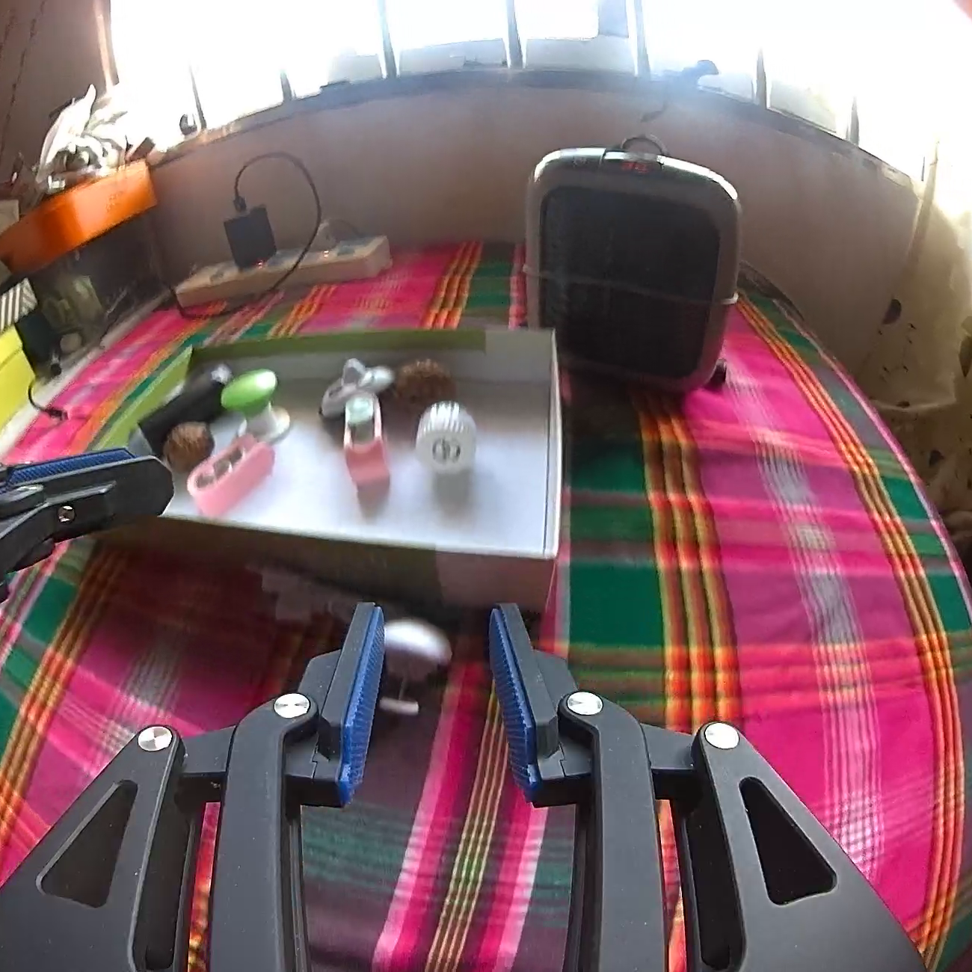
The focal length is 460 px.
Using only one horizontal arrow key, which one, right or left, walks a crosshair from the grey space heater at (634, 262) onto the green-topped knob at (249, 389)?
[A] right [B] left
B
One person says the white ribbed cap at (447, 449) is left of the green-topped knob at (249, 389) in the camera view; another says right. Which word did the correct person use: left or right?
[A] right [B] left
A
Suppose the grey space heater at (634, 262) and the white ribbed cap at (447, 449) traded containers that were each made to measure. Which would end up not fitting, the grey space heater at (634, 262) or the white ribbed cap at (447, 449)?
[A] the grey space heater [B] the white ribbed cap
A
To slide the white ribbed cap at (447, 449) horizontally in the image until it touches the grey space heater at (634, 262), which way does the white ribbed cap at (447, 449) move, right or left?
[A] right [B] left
A
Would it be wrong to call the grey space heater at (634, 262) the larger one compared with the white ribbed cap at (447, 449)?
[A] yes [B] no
B
